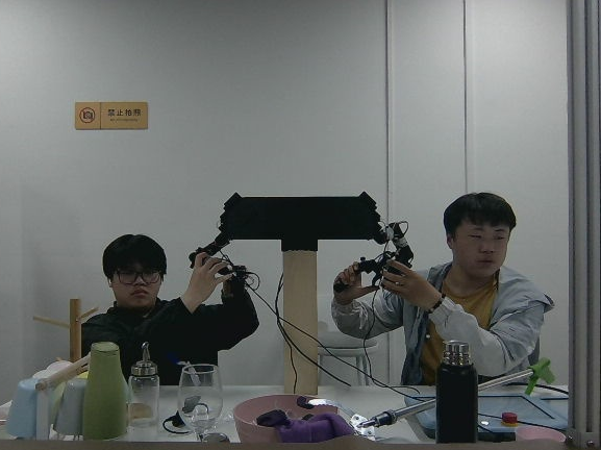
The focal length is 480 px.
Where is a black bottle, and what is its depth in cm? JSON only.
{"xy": [456, 373], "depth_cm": 84.2}
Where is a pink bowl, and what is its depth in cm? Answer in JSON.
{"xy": [261, 433], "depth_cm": 81.2}
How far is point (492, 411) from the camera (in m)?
1.06
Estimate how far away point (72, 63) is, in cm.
262.1
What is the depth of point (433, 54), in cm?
259.4
